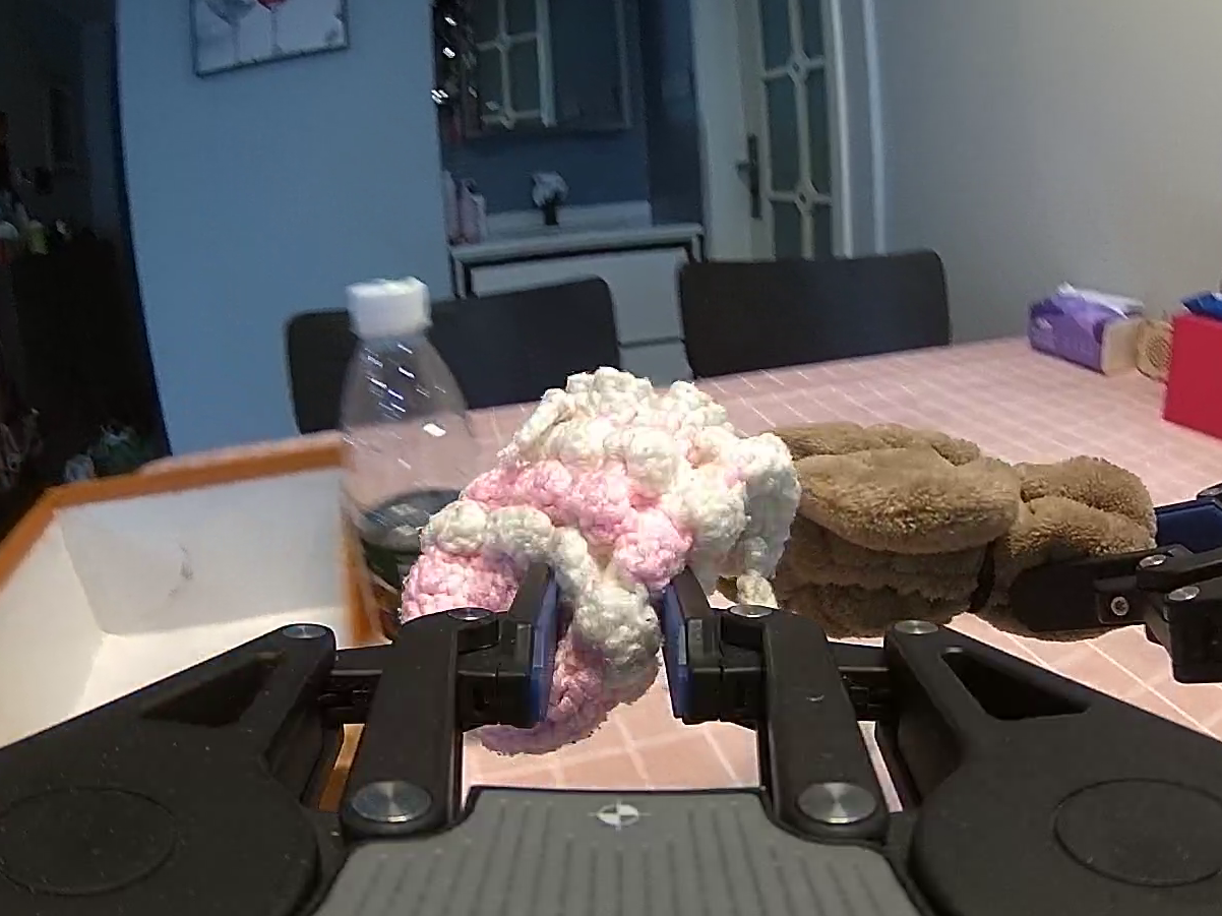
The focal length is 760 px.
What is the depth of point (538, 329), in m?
0.911
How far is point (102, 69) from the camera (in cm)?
315.7
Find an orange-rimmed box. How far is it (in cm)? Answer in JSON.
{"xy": [118, 582], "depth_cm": 40.1}
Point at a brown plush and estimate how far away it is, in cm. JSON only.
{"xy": [904, 512], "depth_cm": 16.5}
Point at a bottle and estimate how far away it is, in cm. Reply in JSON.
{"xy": [412, 452], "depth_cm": 30.4}
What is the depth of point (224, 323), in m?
1.890
